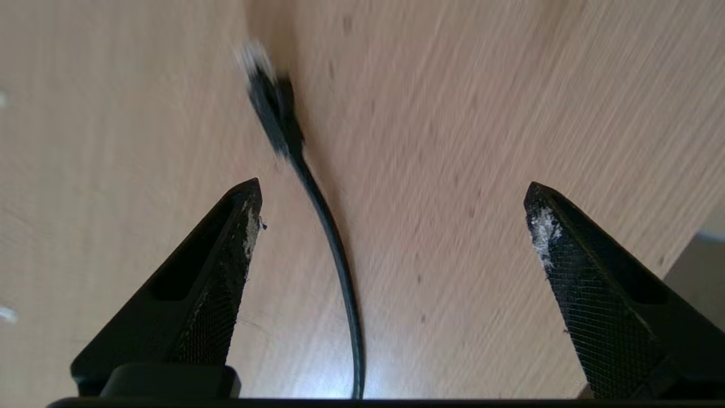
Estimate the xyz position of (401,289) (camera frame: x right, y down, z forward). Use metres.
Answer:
(0.019, 0.039, 0.178)

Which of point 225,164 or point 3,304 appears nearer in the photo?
point 225,164

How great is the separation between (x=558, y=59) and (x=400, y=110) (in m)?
0.063

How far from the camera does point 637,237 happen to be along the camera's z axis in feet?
0.540

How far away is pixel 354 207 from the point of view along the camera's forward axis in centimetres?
16.5

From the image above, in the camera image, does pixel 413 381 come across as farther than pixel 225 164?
Yes

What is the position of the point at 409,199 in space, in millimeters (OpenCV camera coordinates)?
(21, -4, 163)

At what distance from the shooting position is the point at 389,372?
19.6cm

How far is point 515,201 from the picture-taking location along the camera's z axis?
0.162 metres

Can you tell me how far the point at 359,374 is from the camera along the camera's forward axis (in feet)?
0.640

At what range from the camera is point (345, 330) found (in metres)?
0.188

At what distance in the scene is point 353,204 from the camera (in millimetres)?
165

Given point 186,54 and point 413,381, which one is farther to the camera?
point 413,381

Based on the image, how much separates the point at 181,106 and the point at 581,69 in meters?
0.163

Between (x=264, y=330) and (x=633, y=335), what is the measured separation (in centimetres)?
16.2

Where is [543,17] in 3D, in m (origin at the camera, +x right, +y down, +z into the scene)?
(0.068, -0.072, 0.136)

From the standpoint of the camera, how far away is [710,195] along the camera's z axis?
15.6 centimetres

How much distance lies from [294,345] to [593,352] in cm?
14.5

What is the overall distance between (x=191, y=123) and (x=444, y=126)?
0.352ft

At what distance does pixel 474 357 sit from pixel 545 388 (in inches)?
1.75

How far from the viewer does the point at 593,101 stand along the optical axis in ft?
0.479
